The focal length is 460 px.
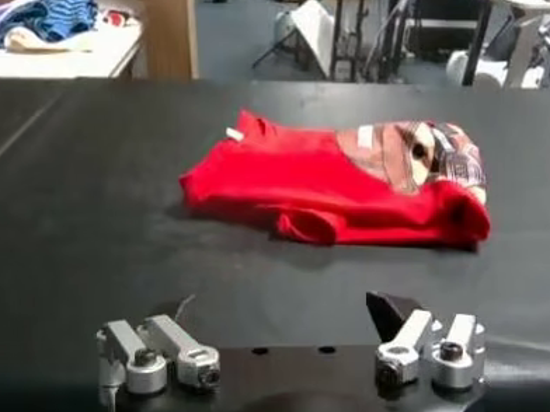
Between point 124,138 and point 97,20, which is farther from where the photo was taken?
point 97,20

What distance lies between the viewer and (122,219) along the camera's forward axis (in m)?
0.424

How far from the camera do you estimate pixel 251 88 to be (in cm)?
72.6

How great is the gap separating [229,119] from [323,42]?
2.936m

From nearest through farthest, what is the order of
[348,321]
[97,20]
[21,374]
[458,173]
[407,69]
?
[21,374]
[348,321]
[458,173]
[97,20]
[407,69]

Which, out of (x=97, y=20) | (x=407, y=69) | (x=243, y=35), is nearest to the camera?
(x=97, y=20)

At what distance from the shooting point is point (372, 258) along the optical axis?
15.46 inches

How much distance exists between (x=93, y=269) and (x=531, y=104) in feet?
2.263

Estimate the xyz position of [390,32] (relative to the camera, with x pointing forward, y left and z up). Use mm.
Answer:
(2290, -578, 866)

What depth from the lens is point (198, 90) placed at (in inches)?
27.94

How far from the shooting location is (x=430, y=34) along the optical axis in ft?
12.746

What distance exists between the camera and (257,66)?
3.503 meters

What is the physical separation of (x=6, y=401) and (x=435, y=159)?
415 mm

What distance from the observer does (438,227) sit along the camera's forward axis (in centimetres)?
40.8

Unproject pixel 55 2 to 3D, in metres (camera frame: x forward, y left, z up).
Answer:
(0.922, 0.452, 0.419)

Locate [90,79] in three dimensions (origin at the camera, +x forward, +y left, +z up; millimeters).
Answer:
(734, 299, 205)

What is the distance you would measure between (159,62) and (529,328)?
1190 millimetres

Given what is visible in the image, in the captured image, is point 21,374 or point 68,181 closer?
point 21,374

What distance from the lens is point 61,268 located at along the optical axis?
1.191ft

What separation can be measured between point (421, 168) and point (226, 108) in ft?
0.991

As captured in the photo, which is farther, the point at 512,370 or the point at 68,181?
the point at 68,181

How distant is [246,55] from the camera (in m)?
3.762

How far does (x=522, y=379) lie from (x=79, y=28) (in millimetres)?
956
